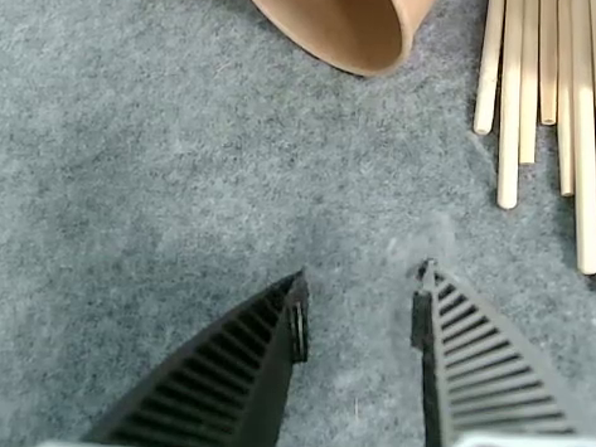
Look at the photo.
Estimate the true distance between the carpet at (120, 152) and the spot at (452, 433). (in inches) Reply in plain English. Roughly 6.9 in.
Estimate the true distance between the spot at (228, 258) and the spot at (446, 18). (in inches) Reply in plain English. Roughly 4.4 in.
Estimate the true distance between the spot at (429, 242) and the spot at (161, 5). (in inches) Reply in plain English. Roughly 5.9 in.
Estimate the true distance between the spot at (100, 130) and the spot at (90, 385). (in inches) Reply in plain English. Roughly 3.8 in.
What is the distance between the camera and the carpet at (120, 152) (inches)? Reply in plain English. Roughly 8.8 in.
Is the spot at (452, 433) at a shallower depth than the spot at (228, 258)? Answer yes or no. yes
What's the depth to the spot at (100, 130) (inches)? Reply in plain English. Its depth is about 9.0 in.
